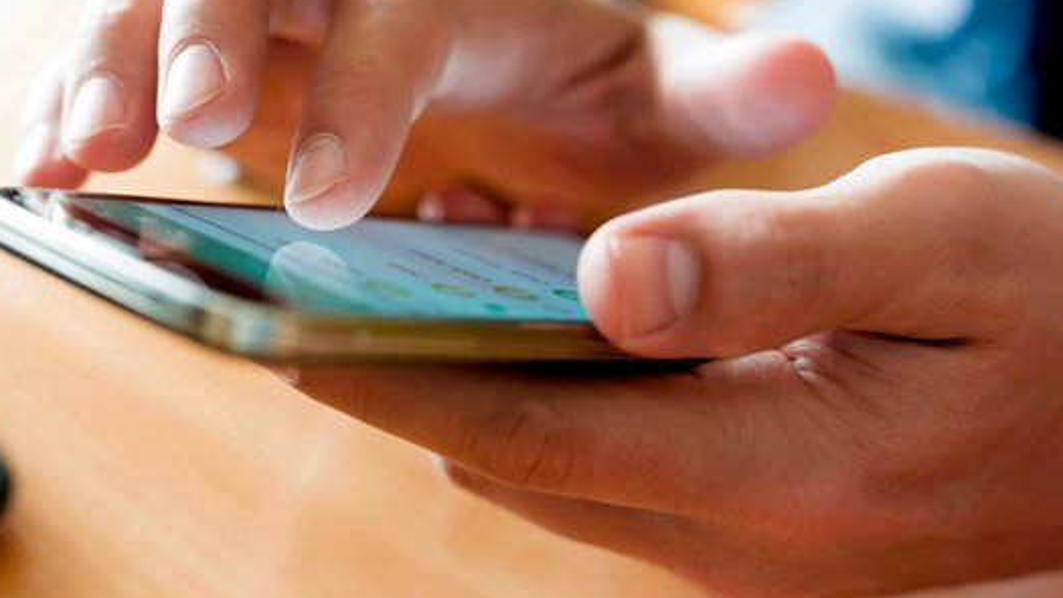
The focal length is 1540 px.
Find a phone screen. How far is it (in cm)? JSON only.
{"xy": [341, 260], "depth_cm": 24.3}
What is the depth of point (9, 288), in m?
0.35
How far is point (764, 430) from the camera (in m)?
0.25
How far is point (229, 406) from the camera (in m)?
0.32
